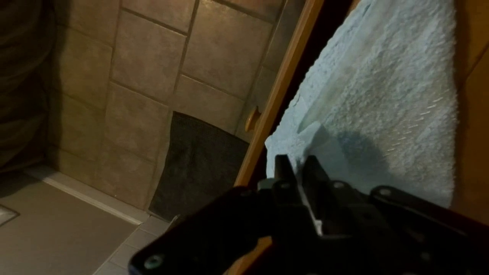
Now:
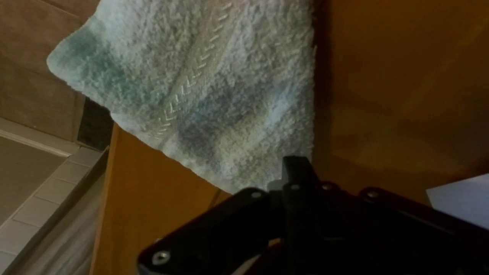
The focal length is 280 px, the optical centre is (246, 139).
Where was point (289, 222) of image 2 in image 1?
on the gripper
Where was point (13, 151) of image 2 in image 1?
[96, 217]
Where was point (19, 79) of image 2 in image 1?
[112, 155]
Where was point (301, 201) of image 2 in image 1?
on the gripper
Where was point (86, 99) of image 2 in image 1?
[163, 173]
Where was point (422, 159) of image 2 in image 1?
out of view
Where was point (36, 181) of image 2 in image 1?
[112, 247]
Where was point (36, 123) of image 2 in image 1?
[117, 192]
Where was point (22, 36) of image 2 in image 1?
[122, 121]
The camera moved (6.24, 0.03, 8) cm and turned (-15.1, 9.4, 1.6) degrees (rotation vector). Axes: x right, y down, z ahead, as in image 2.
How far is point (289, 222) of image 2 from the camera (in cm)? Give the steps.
In image 1: it moves with the camera, so can't triangulate
Depth by eye ≈ 9.5 cm
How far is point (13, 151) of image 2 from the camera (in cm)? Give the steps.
In image 1: (96, 217)
Lens distortion: small
With the camera's turn undone = (96, 217) rotated by (15.1, -9.4, -1.6) degrees = (40, 150)
Parallax in x = 40 - 13 = 27 px
Pixels from centre = 40 - 246 = -206 px
Depth = (focal length * move right - pixels from centre * move ahead) / parallax = (280 * 6.24 - (-206) * 8) / 27 = (1747.2 - (-1648)) / 27 = 3395.2 / 27 = 125.7 cm
